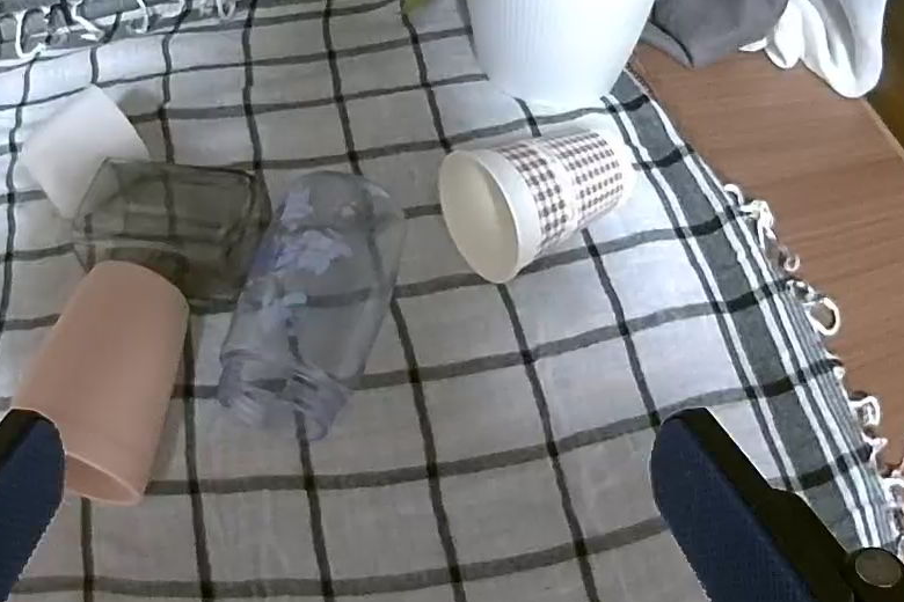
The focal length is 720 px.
How wide is the white cup at 529,195 from the gripper's point of view?
A. 5.9 cm
B. 11.9 cm
A
How long does the white cup at 529,195 measure from end to end?
A. 10.7 cm
B. 6.3 cm
A
I want to know how far the white cup at 529,195 is from the pink cup at 103,373.
A. 44.2 cm
B. 22.1 cm
C. 88.6 cm
D. 11.0 cm
B
